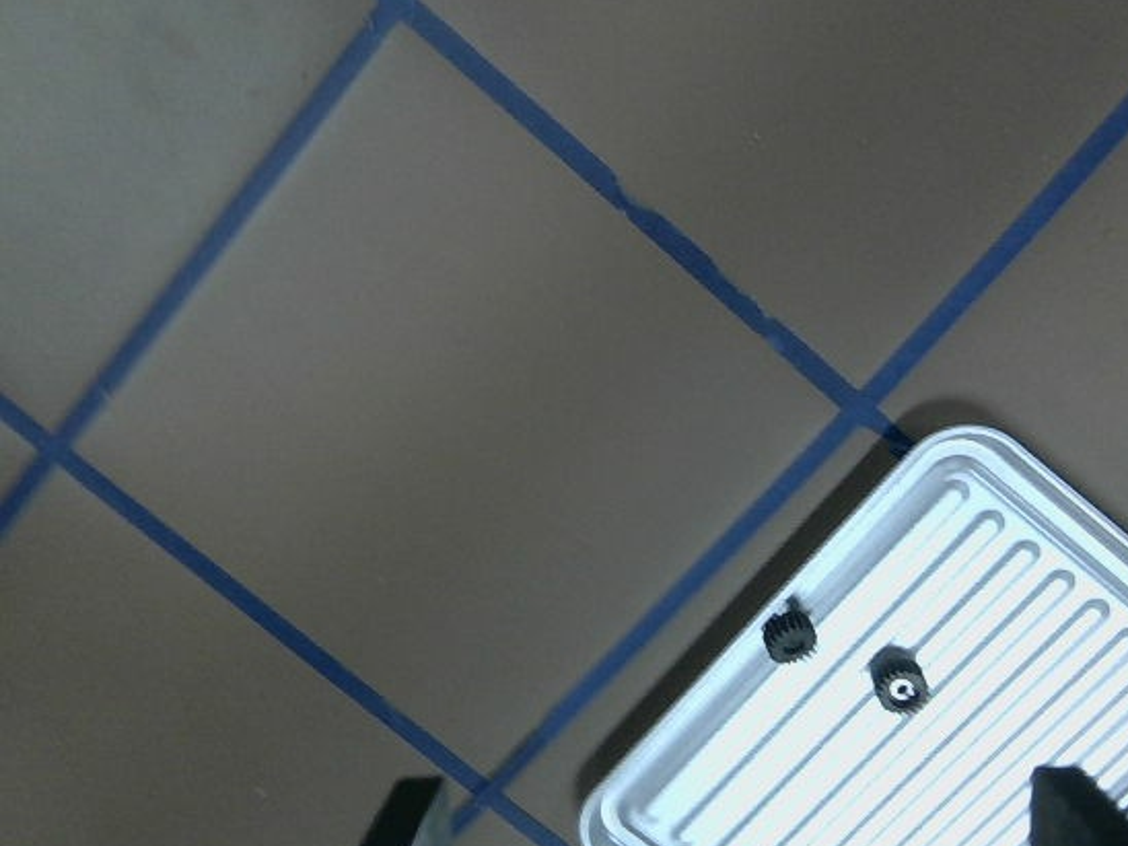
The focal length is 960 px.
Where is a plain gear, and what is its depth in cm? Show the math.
Pixel: (787, 632)
Edge pixels: (779, 612), (800, 660)
Size in the image = √((800 - 779)² + (660 - 612)²) = 52 px
Physical size ≈ 2.2 cm
Depth = focal length × physical size / size in the image = 960 × 2.2 / 52 = 40.6 cm
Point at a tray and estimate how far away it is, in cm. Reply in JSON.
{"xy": [1073, 653], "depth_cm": 40.6}
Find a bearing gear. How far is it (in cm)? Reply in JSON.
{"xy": [898, 680], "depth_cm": 40.6}
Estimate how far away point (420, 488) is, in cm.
40.9
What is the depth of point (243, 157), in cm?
38.1
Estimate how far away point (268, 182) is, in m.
0.38
